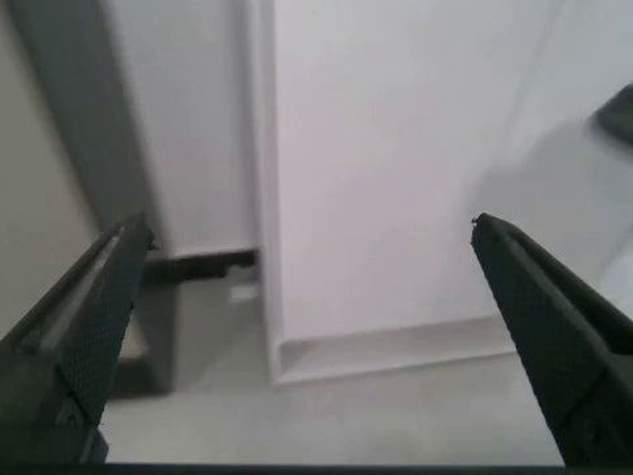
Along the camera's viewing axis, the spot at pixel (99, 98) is 35.9 cm out.
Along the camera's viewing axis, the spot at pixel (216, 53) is 44.9 cm out.
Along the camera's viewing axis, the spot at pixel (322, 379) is 57.0 cm out.
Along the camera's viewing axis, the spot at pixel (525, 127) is 33.3 cm out.
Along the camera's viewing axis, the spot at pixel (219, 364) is 57.2 cm out.
